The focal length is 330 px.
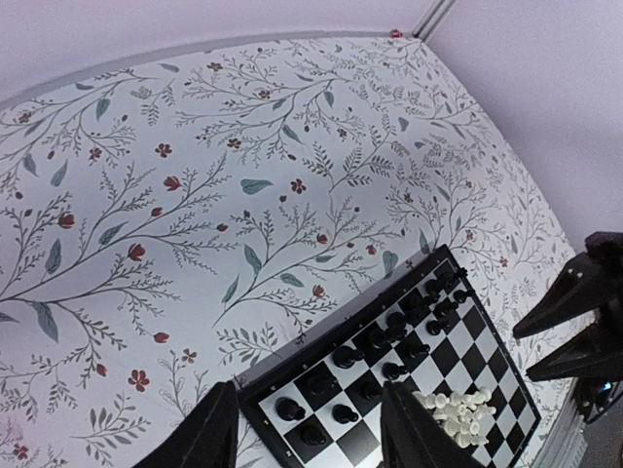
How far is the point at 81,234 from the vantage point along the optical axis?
240mm

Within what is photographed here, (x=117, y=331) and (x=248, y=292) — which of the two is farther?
(x=248, y=292)

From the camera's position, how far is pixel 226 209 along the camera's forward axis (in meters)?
0.301

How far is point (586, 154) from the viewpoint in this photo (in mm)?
483

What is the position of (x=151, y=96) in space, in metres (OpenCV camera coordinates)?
(-0.175, -0.148, 0.321)

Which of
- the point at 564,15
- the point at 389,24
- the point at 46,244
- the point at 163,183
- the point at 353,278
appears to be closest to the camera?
the point at 46,244

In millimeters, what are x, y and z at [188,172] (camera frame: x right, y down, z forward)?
(-115, -55, 302)

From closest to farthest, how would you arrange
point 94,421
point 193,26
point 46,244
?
point 94,421 → point 46,244 → point 193,26

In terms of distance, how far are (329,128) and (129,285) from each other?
28.3 cm

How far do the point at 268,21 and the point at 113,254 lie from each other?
0.402m

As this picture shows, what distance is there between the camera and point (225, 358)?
0.247m

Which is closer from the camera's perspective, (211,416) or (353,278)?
(211,416)

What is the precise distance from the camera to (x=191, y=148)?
31.3 centimetres

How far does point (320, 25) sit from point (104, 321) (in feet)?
1.771

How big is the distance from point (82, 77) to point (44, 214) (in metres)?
0.183

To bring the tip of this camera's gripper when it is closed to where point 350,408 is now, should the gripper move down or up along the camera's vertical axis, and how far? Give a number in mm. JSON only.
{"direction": "down", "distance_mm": 96}

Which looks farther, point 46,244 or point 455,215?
point 455,215

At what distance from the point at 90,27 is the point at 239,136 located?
232 mm

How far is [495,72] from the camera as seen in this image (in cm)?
57.6

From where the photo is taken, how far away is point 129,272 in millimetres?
246

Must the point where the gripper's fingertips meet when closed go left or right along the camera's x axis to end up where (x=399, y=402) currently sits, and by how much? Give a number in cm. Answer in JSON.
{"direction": "right", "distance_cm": 2.4}

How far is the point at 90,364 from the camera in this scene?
204 millimetres

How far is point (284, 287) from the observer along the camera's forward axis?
0.952ft

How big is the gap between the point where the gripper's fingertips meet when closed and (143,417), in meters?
0.190

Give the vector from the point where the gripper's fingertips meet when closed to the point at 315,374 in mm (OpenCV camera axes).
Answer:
(6, 64, 155)

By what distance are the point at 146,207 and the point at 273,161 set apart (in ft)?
0.451

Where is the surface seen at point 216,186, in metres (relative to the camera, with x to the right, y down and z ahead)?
(-0.087, -0.040, 0.306)
